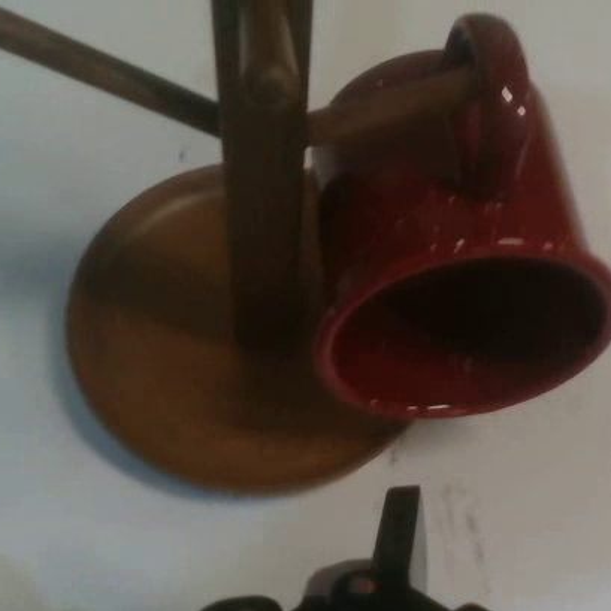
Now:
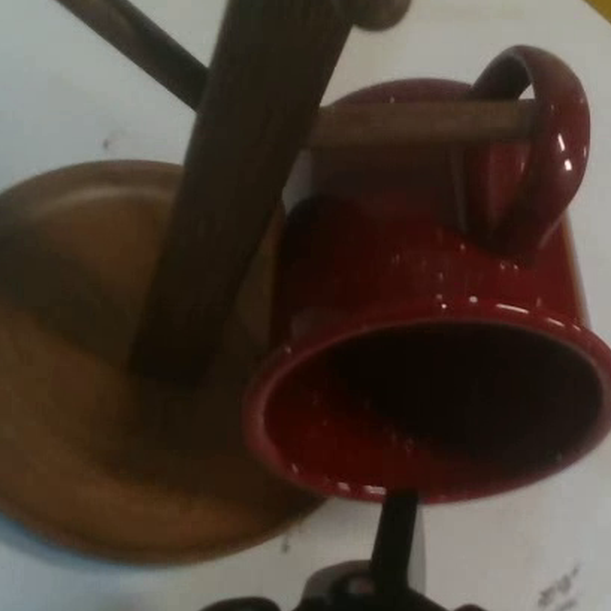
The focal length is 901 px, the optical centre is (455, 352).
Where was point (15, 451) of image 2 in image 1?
[165, 425]
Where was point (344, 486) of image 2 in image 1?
[415, 405]
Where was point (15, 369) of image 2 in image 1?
[150, 361]
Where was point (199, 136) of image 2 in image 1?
[225, 161]
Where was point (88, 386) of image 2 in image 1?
[208, 362]
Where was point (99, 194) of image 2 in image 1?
[181, 204]
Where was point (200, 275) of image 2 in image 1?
[263, 261]
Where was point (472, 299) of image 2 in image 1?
[461, 242]
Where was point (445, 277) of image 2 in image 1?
[439, 228]
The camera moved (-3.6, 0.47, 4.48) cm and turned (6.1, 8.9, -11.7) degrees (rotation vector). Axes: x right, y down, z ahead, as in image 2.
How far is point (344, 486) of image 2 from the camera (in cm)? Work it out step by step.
Same point in image 1: (415, 405)
Lens distortion: small
Without the rotation = (415, 405) rotated by (-6.1, -8.9, 11.7) degrees = (252, 480)
Shift in x = 252 − 344 = -92 px
Pixels from centre = 252 − 455 = -203 px
Depth = (focal length × move right − pixels from centre × move ahead) ÷ shift = (901 × (-3.6) − (-203) × 4.48) ÷ (-92) = (-3243.6 − (-909.44)) ÷ (-92) = -2334.16 ÷ (-92) = 25.4 cm
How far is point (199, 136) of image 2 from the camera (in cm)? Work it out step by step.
Same point in image 1: (225, 161)
Lens distortion: small
Without the rotation = (225, 161) rotated by (-6.1, -8.9, 11.7) degrees = (112, 194)
Shift in x = 112 − 199 = -87 px
Pixels from centre = 112 − 455 = -343 px
Depth = (focal length × move right − pixels from centre × move ahead) ÷ shift = (901 × (-3.6) − (-343) × 4.48) ÷ (-87) = (-3243.6 − (-1536.64)) ÷ (-87) = -1706.96 ÷ (-87) = 19.6 cm
